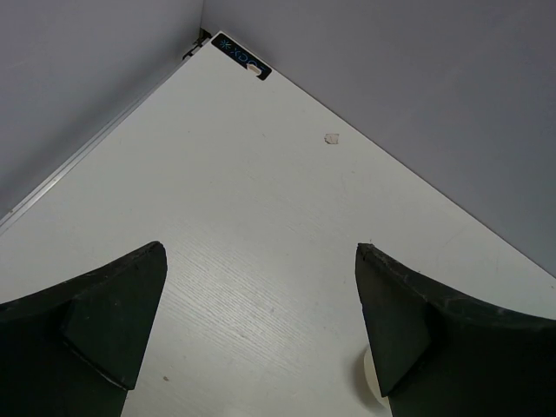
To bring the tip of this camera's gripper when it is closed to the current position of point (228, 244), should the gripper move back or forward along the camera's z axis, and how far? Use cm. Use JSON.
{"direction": "forward", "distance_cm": 31.8}

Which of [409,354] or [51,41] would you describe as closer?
[409,354]

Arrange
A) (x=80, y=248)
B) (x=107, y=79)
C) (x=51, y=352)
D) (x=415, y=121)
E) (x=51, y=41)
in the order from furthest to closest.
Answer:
(x=415, y=121) > (x=107, y=79) > (x=80, y=248) > (x=51, y=41) > (x=51, y=352)

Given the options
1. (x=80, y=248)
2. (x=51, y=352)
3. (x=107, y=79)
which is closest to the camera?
(x=51, y=352)

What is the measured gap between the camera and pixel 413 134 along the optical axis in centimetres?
56.4

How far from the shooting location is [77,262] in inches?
15.85

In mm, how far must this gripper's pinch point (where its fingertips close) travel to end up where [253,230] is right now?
337

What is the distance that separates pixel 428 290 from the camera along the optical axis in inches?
3.55

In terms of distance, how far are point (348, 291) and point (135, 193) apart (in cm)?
33.0

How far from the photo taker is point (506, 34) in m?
0.395

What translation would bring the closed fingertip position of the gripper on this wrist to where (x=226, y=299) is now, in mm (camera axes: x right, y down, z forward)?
(-53, 97, 293)

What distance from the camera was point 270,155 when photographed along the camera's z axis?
538 millimetres

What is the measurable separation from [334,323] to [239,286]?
145mm

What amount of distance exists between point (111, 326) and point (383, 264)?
87 millimetres

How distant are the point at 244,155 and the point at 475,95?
13.23 inches

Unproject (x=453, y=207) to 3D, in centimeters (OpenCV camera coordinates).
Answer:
(33.6, -0.9, 62.4)

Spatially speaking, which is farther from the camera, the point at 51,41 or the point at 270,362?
the point at 270,362

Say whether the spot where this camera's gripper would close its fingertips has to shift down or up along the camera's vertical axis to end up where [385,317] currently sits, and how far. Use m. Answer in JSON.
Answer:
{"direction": "down", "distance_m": 0.017}

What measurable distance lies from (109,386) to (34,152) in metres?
0.427

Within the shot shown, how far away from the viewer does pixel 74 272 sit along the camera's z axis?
39.9cm

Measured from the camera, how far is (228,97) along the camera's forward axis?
54.9 cm

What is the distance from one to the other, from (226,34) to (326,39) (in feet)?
0.617

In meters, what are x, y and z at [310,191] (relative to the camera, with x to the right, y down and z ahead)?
(0.062, -0.032, 0.538)

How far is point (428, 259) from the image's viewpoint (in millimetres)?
566

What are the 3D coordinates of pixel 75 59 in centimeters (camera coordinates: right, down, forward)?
(-22.7, -17.6, 38.9)

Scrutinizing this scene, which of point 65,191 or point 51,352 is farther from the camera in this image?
point 65,191

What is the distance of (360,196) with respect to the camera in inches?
22.27
